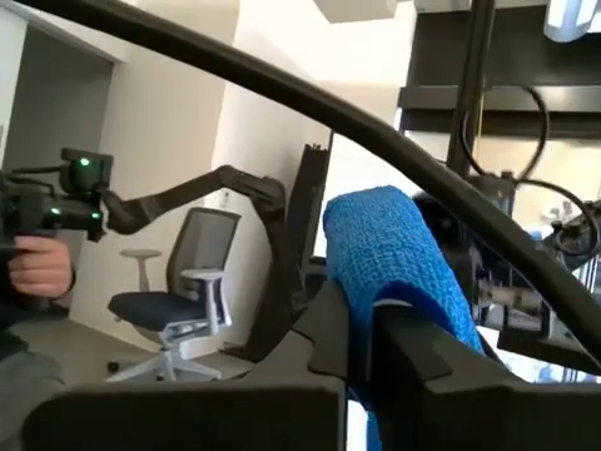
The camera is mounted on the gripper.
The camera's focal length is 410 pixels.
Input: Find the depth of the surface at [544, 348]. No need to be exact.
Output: about 0.9 m
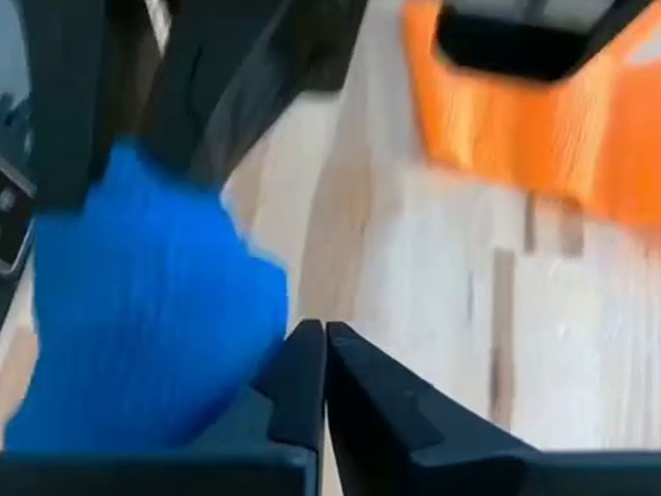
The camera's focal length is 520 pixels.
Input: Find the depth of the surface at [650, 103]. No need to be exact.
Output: about 0.3 m
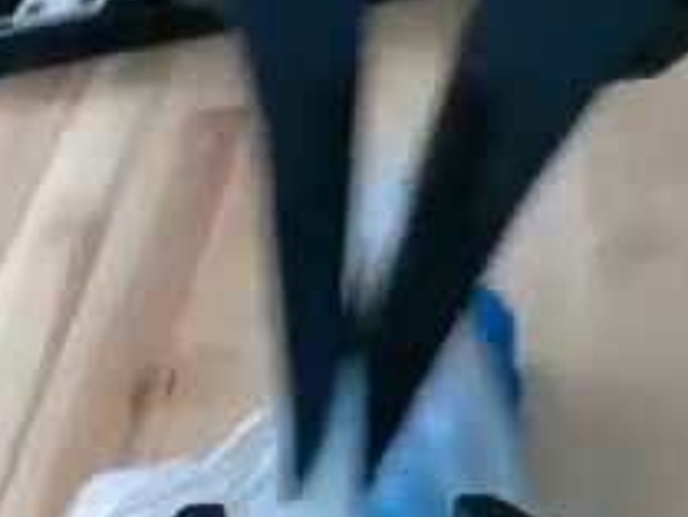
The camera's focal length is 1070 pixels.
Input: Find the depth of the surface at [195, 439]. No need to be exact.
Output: about 0.3 m
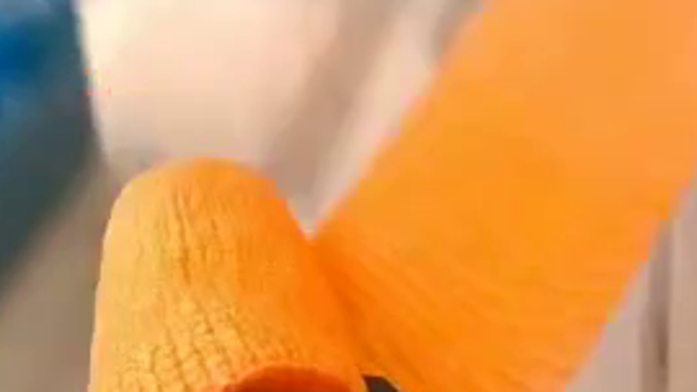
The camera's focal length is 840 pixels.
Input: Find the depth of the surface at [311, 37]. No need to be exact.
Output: about 0.6 m
